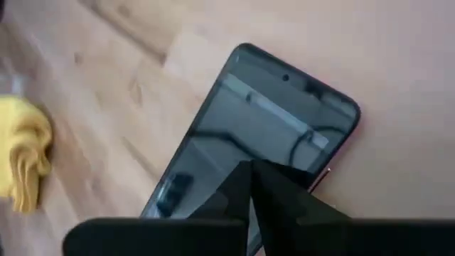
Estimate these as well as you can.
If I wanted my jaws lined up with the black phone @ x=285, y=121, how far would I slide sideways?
Right 15 mm.
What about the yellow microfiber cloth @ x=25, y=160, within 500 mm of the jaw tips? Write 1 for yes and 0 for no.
1
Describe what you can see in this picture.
A smartphone with a dark, reflective screen lies on a light wooden surface by my black gripper, with a bunched yellow cloth at the left edge.
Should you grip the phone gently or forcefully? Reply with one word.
Gently
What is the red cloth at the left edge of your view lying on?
The cloth is yellow, on a wooden surface.
